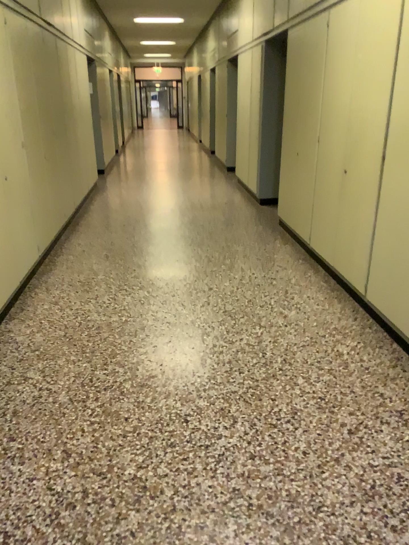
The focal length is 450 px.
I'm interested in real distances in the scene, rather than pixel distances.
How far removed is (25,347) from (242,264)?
211 centimetres

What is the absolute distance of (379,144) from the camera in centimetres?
291

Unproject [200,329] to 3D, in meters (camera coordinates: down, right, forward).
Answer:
(0.44, -0.02, 3.08)

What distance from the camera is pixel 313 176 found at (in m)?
4.21

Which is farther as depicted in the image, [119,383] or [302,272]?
[302,272]

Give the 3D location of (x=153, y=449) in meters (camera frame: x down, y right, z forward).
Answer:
(0.83, -0.23, 2.05)

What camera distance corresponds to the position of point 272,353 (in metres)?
2.79

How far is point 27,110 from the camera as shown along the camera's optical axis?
3.99 meters

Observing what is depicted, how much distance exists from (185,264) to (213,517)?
2752mm

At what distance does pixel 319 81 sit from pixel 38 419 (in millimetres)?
3434

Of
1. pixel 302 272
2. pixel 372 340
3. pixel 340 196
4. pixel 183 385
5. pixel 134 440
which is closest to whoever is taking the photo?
pixel 134 440

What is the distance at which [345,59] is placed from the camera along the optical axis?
3.35 metres

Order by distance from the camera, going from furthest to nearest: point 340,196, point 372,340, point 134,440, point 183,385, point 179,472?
point 340,196 → point 372,340 → point 183,385 → point 134,440 → point 179,472

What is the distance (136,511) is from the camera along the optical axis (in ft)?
5.71

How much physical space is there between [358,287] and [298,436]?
1.57 metres

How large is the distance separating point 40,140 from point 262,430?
3.47 metres

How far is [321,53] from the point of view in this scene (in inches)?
150

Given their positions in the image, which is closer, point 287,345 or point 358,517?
point 358,517

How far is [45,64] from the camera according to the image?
4.60 meters

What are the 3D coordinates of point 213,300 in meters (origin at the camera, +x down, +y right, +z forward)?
(0.26, 0.07, 3.52)

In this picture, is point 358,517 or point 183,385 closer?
point 358,517

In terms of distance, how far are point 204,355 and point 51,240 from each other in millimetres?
2585

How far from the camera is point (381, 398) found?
2.35m
